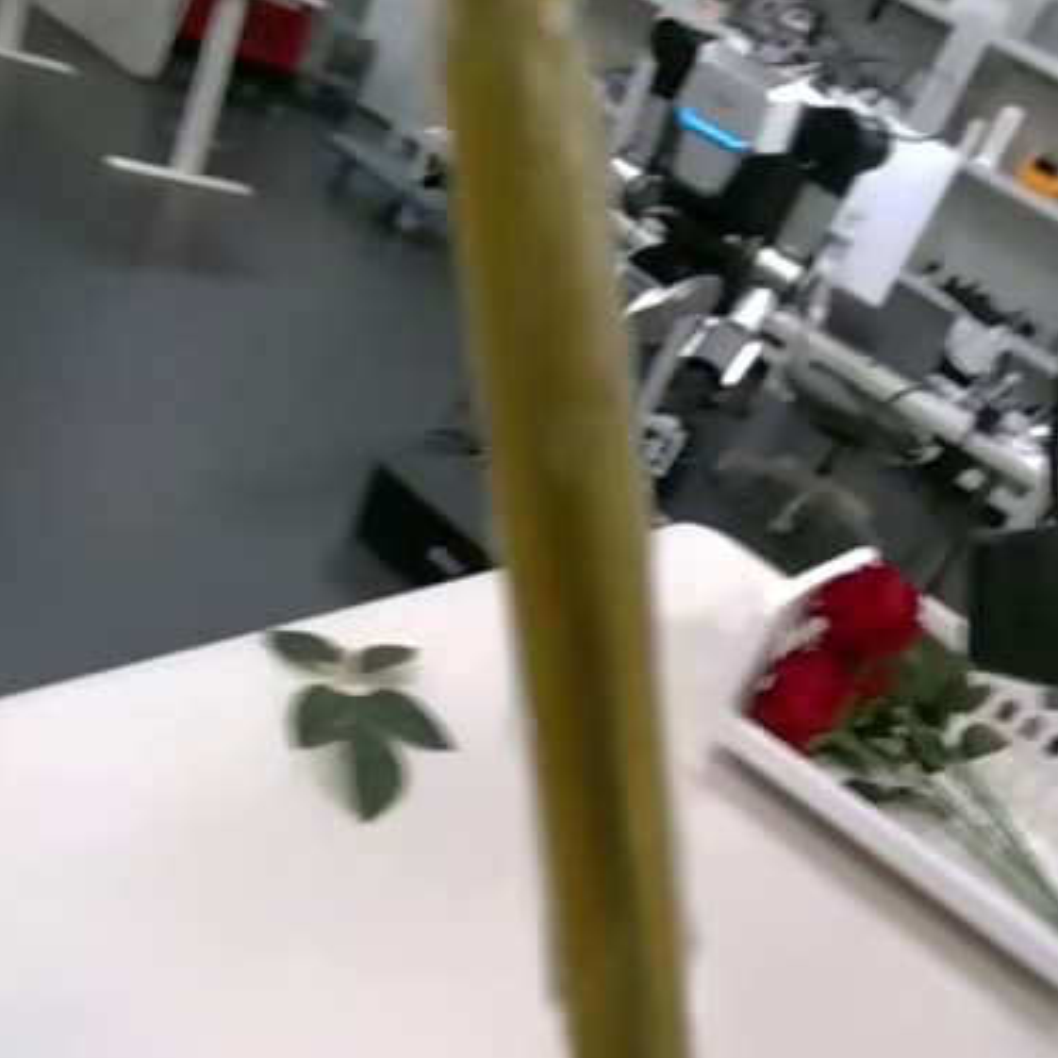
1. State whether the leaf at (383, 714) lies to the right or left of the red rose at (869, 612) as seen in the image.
left
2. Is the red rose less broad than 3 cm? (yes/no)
No
